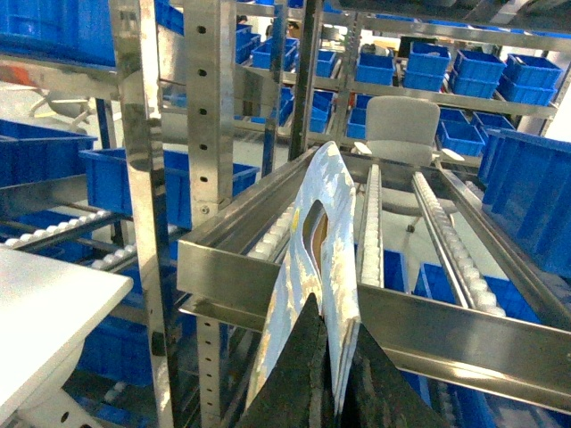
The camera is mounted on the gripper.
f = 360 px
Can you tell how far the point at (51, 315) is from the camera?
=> 20.8 in
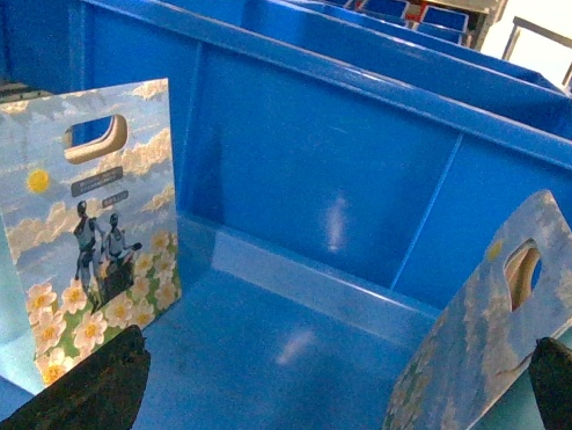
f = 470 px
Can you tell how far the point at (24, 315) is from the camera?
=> 9.3 in
